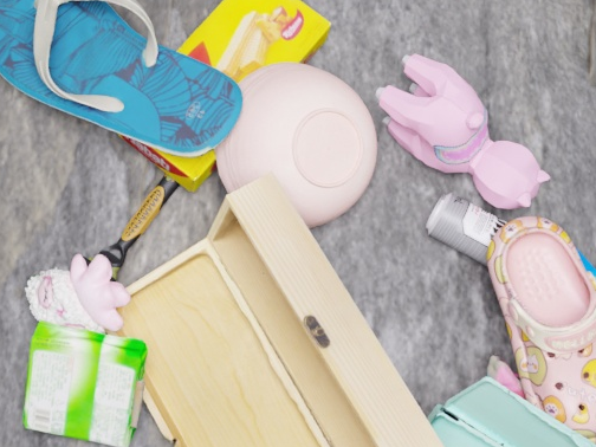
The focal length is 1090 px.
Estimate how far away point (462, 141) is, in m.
0.931
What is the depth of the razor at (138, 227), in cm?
97.4
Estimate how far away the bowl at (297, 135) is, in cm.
94.1
